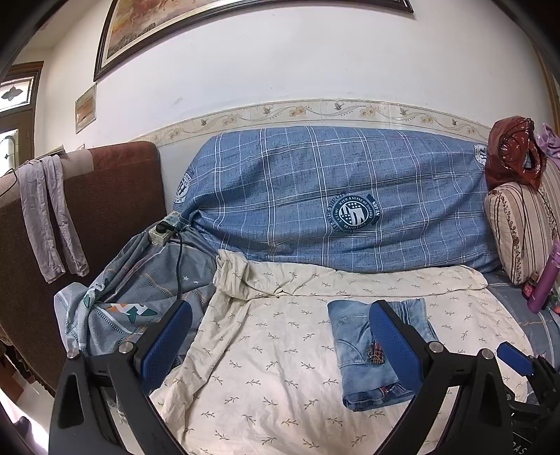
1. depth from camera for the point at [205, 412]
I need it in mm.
257
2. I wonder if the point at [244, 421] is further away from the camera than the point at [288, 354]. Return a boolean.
false
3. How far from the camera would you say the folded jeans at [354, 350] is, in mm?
293
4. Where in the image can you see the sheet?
[273, 368]
